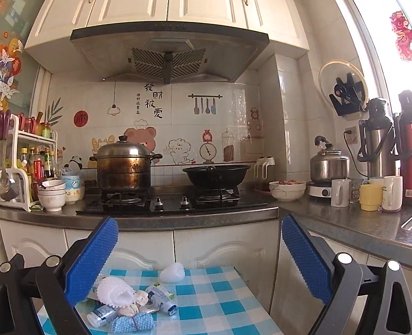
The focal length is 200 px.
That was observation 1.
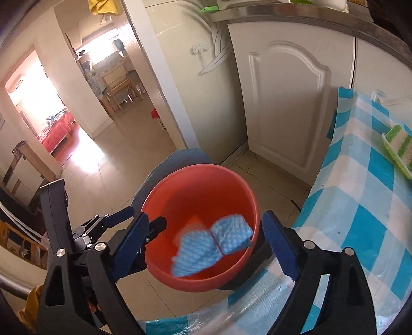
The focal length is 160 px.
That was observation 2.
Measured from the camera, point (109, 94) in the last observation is 178.7 cm away.
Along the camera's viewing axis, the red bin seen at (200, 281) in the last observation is 17.8 cm out.
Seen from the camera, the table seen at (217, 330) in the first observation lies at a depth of 35.3 cm.
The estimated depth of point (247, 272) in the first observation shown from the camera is 72.1 cm.
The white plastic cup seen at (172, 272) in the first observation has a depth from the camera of 55.0 cm.
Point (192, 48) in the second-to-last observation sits 82.4 cm from the camera.
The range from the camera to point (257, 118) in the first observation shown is 129.1 cm.
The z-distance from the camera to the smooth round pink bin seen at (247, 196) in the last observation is 25.5 cm.
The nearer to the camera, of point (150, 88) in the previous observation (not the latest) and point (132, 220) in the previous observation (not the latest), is point (132, 220) in the previous observation (not the latest).
